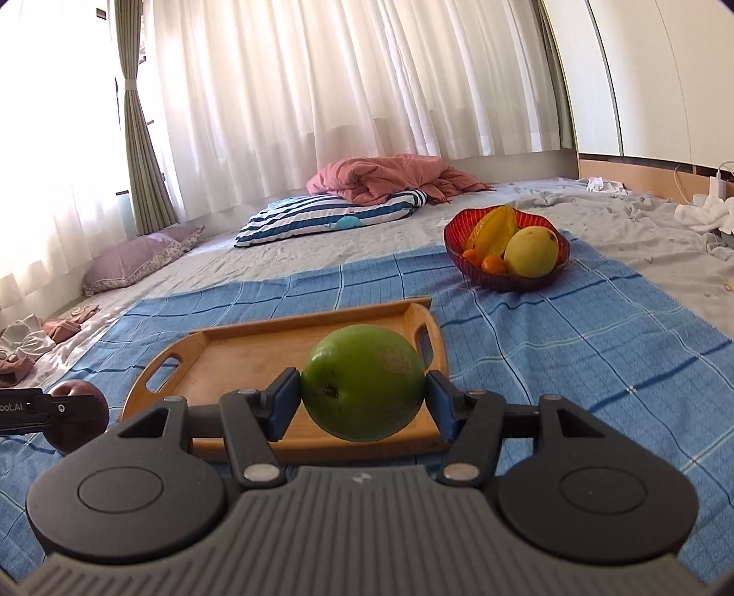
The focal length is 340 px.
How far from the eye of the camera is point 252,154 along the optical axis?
164.4cm

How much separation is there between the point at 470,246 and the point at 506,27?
1661mm

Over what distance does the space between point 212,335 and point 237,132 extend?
1.487m

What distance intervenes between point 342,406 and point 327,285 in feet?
1.762

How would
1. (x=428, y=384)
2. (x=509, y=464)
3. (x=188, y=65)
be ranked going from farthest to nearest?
(x=188, y=65)
(x=509, y=464)
(x=428, y=384)

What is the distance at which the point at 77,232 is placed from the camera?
111.7cm

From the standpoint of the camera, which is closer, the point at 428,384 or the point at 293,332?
the point at 428,384

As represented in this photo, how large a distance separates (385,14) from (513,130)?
90.8cm

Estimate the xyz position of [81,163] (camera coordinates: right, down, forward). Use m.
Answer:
(-1.367, -0.618, 1.148)

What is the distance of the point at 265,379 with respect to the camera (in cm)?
38.4

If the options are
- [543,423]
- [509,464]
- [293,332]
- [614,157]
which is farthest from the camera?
[614,157]

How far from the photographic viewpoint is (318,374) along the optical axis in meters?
0.123

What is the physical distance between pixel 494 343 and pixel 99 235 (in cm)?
170.5

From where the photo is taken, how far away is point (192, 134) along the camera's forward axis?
1.564m

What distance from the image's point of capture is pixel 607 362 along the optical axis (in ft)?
0.930

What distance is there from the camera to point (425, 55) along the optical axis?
4.650 feet

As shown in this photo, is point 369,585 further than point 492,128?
No

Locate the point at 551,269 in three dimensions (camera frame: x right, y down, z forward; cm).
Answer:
(28.1, -3.3, 45.9)

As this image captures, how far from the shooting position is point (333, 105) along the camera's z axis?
1.556 meters

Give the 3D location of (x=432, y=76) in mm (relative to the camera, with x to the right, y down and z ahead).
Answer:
(348, -1086, 1461)

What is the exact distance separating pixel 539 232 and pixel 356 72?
146.5 cm

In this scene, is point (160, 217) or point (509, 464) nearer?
point (509, 464)

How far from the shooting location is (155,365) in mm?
391
